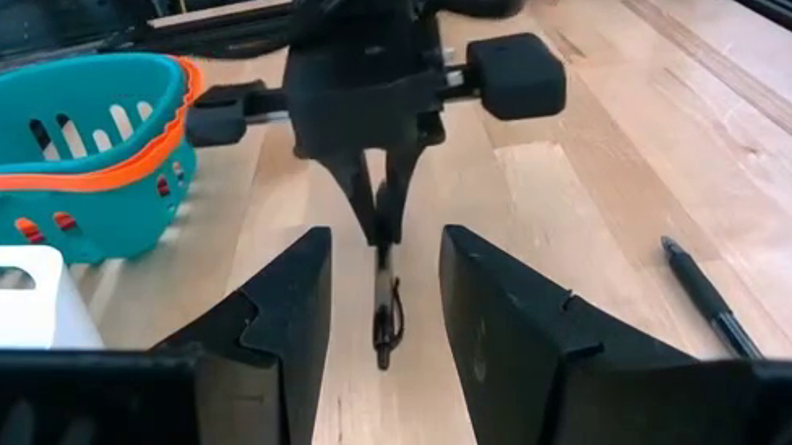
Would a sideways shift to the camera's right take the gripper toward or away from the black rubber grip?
toward
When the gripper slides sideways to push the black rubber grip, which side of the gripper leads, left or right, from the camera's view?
right
